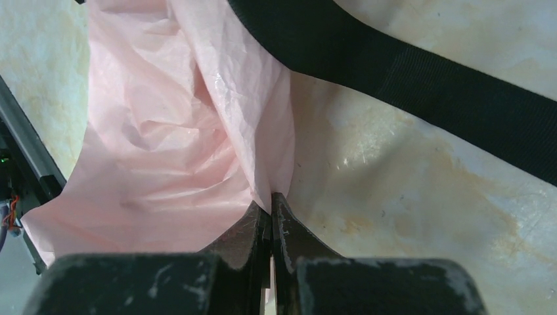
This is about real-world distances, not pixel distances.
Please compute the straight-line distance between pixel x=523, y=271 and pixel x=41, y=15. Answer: Straight line: 42.4 centimetres.
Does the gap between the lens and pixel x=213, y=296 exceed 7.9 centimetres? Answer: No.
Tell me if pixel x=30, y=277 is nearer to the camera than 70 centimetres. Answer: Yes.
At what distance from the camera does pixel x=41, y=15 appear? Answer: About 28.5 centimetres.
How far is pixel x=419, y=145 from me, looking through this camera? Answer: I'd estimate 12.1 centimetres.
